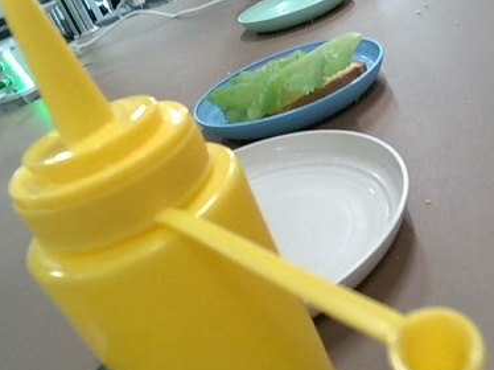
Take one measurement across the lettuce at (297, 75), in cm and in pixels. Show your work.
Real size ~ 13.3 cm
Edge pixels: (221, 107), (353, 53)
Size in the image = sqrt((353 - 221)**2 + (107 - 53)**2) = 143 px
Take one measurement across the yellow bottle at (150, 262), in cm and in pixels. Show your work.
Real size ~ 4.3 cm
Edge pixels: (57, 306), (258, 213)
Size in the image = sqrt((258 - 57)**2 + (306 - 213)**2) = 221 px
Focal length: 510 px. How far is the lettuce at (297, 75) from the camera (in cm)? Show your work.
Distance = focal length * real size / size in the image = 510 * 13.3 / 143 = 47.4 cm
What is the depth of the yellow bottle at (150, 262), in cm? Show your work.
Distance = focal length * real size / size in the image = 510 * 4.3 / 221 = 9.9 cm
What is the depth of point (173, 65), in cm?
84.1
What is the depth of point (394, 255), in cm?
27.6
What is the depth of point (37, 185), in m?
0.09
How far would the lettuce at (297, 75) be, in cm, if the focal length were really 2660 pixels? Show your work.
Distance = focal length * real size / size in the image = 2660 * 13.3 / 143 = 247.4 cm
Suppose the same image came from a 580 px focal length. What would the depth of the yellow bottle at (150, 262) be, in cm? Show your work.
Distance = focal length * real size / size in the image = 580 * 4.3 / 221 = 11.3 cm
